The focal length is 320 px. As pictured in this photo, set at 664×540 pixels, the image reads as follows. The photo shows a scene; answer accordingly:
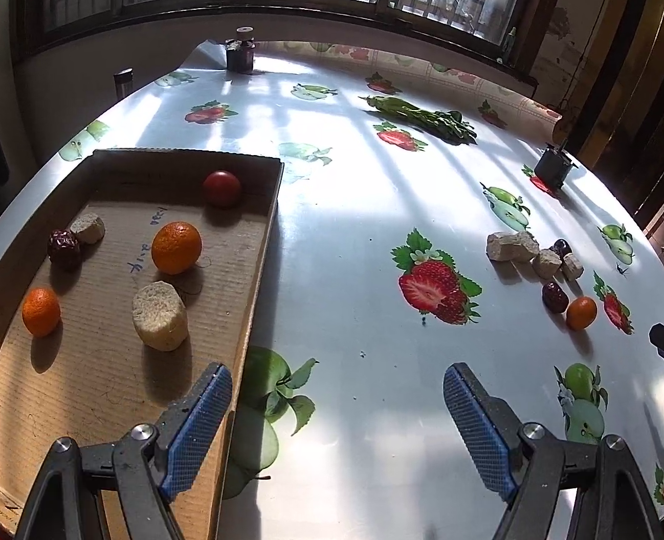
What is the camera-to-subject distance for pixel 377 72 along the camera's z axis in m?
0.58

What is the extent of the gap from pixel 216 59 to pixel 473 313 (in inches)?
26.20

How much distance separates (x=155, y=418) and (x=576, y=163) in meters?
0.81

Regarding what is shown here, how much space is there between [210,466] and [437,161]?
39.7 centimetres

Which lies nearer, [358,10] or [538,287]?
[538,287]

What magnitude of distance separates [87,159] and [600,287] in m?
0.58

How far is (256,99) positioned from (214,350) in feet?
1.32

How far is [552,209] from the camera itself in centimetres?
37.7

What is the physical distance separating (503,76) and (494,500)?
1504 mm

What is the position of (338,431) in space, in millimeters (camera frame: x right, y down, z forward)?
(3, 86, 154)

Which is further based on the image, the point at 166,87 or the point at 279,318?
the point at 166,87

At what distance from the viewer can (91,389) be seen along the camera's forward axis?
13.3 cm

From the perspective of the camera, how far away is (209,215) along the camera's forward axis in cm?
23.9

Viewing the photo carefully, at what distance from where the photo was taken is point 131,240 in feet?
0.68

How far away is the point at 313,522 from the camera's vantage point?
0.390 feet

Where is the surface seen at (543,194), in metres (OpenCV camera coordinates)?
(0.329, -0.122, 0.403)

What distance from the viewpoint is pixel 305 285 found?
213mm

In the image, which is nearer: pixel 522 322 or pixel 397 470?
pixel 397 470

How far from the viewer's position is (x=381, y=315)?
8.19 inches

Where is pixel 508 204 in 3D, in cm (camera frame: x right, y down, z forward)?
(22.3, -8.4, 34.8)

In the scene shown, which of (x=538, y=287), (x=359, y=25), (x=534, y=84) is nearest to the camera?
(x=538, y=287)

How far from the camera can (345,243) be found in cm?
24.7

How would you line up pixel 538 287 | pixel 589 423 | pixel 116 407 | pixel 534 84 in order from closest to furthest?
1. pixel 116 407
2. pixel 589 423
3. pixel 538 287
4. pixel 534 84
